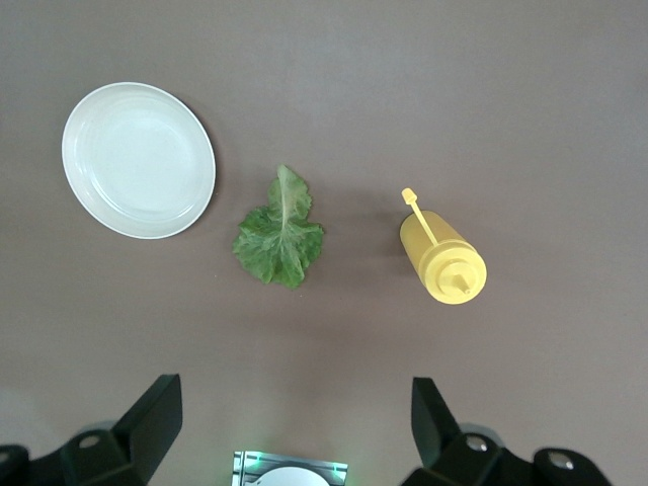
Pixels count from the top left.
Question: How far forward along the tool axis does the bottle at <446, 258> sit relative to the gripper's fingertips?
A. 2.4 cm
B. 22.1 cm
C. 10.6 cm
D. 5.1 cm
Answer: B. 22.1 cm

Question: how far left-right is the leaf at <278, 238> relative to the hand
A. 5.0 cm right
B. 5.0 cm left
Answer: B. 5.0 cm left

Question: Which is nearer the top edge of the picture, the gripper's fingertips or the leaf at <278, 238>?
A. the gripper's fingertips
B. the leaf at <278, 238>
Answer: B. the leaf at <278, 238>

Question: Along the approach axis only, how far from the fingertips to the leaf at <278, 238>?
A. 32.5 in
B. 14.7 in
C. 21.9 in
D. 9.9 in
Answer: B. 14.7 in

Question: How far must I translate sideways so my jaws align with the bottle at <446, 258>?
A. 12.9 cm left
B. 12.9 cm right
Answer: B. 12.9 cm right

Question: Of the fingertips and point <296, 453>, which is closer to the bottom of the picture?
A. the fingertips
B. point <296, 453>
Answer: B. point <296, 453>

